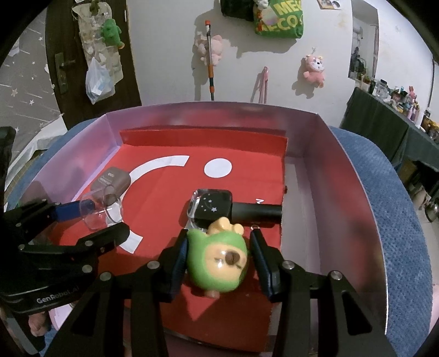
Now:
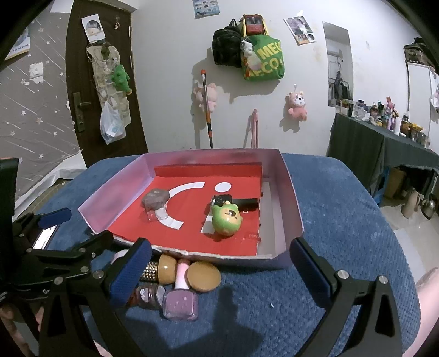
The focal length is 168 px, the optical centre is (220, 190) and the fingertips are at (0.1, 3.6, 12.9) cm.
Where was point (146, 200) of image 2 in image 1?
[93, 190]
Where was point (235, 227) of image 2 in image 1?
[234, 285]
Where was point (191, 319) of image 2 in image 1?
out of view
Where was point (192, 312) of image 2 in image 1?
out of view
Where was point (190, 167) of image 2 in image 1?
[171, 130]
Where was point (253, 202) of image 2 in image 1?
[272, 214]
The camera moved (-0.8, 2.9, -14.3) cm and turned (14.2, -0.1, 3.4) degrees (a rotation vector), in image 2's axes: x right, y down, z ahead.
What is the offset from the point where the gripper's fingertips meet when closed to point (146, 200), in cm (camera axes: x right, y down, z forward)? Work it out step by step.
In image 1: (93, 190)
Lens distortion: too large to triangulate
Depth: about 29.9 cm
Right of the camera: about -14.0 cm
Down from the camera: about 1.9 cm
Offset = (right, down, depth) - fingertips = (-14.0, 1.9, 29.9) - (0.1, 3.6, 12.9) = (-14.1, -1.7, 17.0) cm
Between the fingers? no
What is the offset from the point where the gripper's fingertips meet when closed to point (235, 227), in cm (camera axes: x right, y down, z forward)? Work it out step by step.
In image 1: (234, 285)
Lens distortion: noticeable, but triangulation still works here
Without the rotation = (234, 285) rotated by (-14.2, 0.1, -3.4) degrees = (245, 349)
Disparity in y = 349 - 227 = 122 px
Pixels from centre = 349 - 190 = 159 px
Depth = (focal length * move down - pixels from centre * move ahead) / disparity = (168 * 2.9 - 159 * (-14.3)) / 122 = (487.2 - (-2273.7)) / 122 = 2760.9 / 122 = 22.6 cm
Right of the camera: about 2.2 cm
Down from the camera: about 5.0 cm
Offset = (right, down, depth) - fingertips = (2.2, 5.0, 22.6) - (0.1, 3.6, 12.9) = (2.1, 1.4, 9.7) cm
Between the fingers? no
